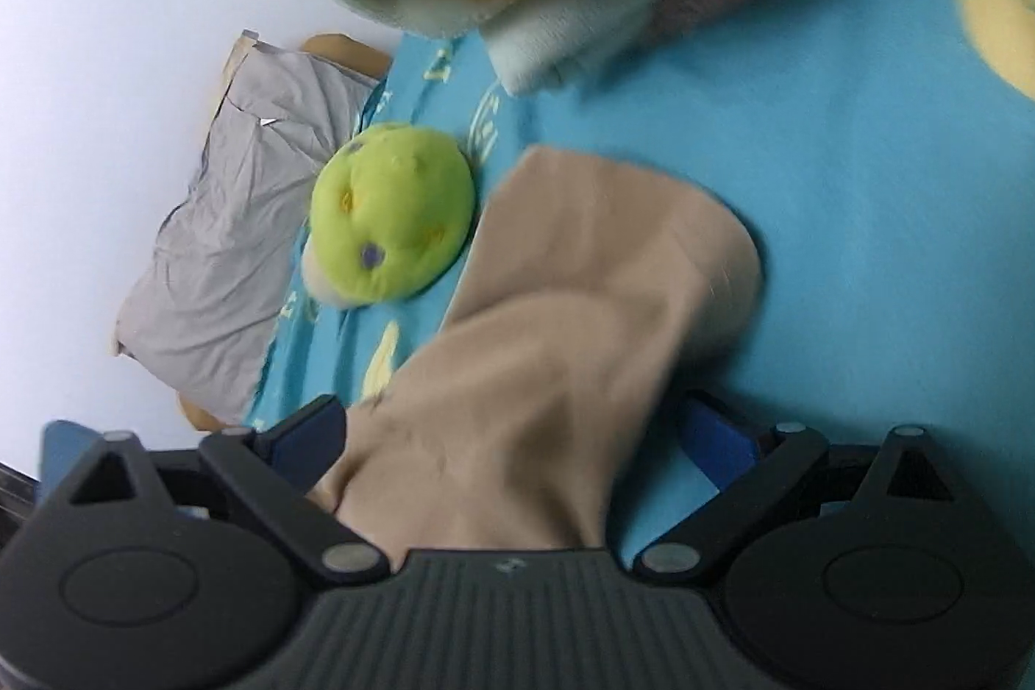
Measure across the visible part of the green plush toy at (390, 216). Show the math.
True size ≈ 12.5 cm
Edge pixels: (378, 301), (404, 123)
Size in pixels = √((404 − 378)² + (301 − 123)²) = 180 px
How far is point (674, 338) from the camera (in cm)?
13.4
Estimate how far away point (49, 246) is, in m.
0.89
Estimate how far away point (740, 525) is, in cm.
6.1
